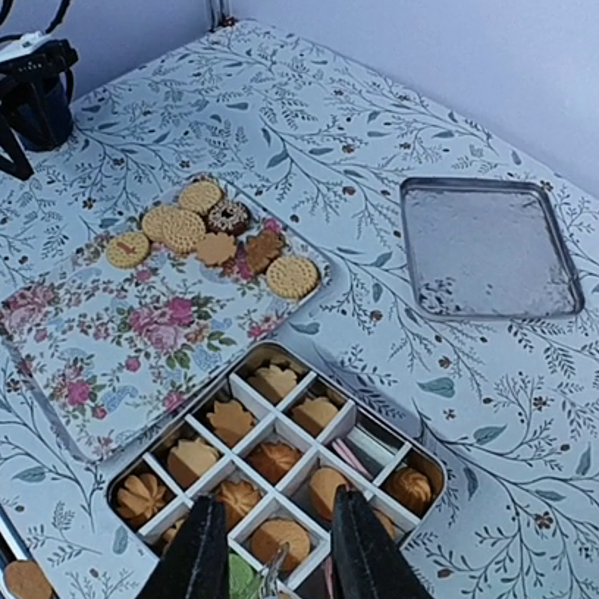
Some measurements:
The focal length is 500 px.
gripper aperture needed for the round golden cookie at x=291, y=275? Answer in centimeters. 4.7 centimeters.
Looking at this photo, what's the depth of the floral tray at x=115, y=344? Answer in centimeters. 44.5 centimeters.
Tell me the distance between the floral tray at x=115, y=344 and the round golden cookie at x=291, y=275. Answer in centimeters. 17.8 centimeters.
